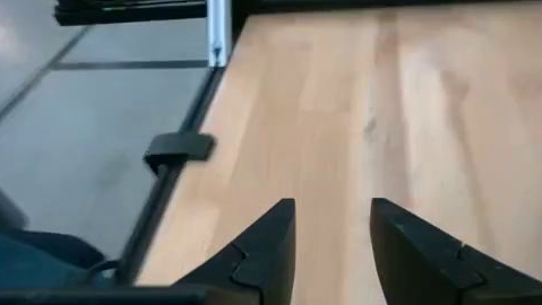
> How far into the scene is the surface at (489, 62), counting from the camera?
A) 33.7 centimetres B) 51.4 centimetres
A) 33.7 centimetres
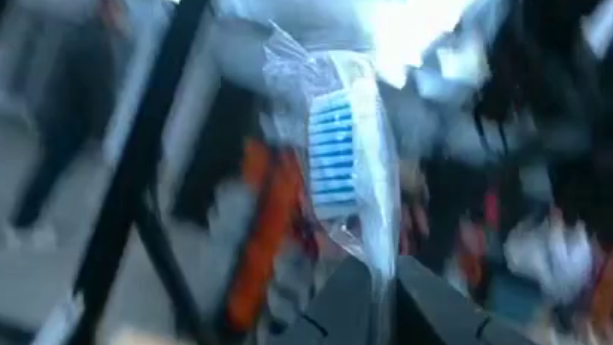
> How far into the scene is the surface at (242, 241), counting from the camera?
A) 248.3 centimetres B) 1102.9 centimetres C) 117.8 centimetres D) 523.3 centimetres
A) 248.3 centimetres
